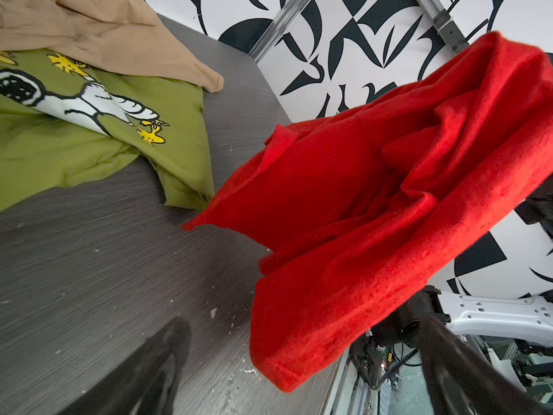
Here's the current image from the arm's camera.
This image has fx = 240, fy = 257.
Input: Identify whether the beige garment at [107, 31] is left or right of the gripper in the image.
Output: left
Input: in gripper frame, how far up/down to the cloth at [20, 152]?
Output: up: 36 mm
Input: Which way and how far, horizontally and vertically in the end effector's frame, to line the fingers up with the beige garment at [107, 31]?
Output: left: 244 mm, up: 130 mm
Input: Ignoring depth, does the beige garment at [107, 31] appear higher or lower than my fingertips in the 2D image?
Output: higher
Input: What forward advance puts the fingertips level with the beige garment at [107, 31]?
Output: 300 mm
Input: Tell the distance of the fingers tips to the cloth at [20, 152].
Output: 239 mm
